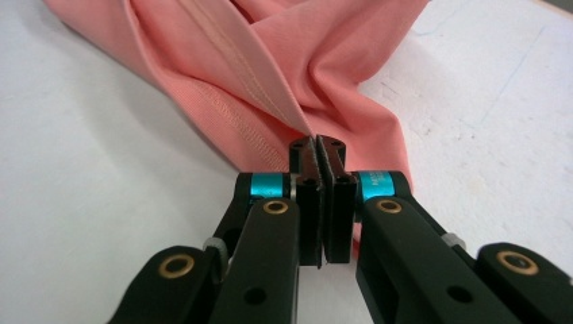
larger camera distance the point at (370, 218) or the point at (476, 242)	the point at (476, 242)
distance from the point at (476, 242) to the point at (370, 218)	0.103 m
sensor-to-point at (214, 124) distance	0.145 m
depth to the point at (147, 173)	0.136 m
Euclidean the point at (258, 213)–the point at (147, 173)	0.089 m
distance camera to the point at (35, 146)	0.136 m
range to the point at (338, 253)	0.085 m
